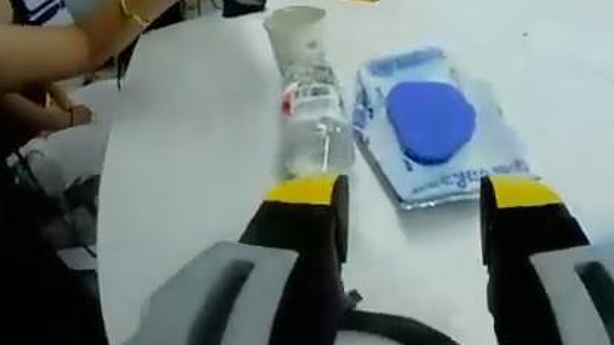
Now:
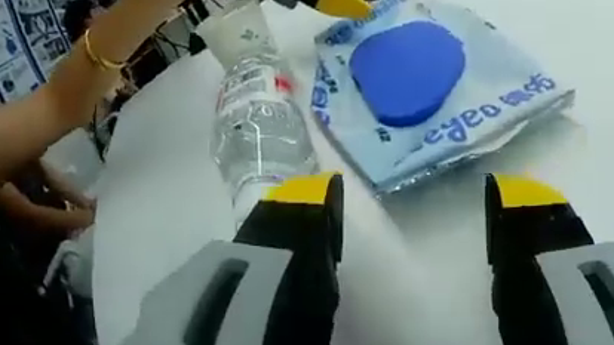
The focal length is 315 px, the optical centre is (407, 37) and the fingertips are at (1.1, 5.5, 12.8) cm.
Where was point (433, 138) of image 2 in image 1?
[446, 181]
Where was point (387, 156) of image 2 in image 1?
[410, 182]
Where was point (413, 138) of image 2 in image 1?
[430, 176]
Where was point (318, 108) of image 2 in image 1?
[358, 128]
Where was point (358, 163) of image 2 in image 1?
[388, 181]
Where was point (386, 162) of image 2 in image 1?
[409, 186]
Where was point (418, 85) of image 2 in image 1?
[437, 135]
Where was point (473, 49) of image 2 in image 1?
[483, 124]
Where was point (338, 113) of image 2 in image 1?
[374, 136]
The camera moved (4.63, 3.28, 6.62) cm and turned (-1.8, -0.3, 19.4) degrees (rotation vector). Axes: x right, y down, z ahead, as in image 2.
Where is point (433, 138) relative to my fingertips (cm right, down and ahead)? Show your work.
In image 1: (446, 181)
Lens distortion: too large to triangulate
Depth by eye ≈ 13.5 cm
Right of the camera ≈ 1.2 cm
Down from the camera ≈ 4.5 cm
Offset = (right, down, depth) - fingertips = (1.2, 4.5, 13.5) - (1.1, 5.5, 12.8) = (0.1, -1.0, 0.7) cm
Between the fingers? maybe
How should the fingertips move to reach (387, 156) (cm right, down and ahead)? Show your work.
In image 1: (410, 182)
Lens distortion: too large to triangulate
Depth by eye ≈ 15.2 cm
Right of the camera ≈ -1.0 cm
Down from the camera ≈ 6.0 cm
Offset = (right, down, depth) - fingertips = (-1.0, 6.0, 15.2) - (1.1, 5.5, 12.8) = (-2.1, 0.5, 2.4) cm
Between the fingers? no
